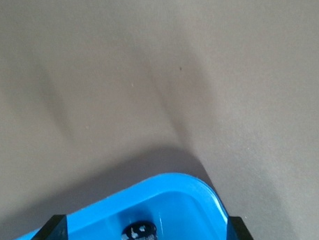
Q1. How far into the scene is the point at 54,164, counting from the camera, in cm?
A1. 23.7 cm

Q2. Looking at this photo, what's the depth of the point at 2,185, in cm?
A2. 24.6 cm

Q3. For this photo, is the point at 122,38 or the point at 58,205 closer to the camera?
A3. The point at 122,38

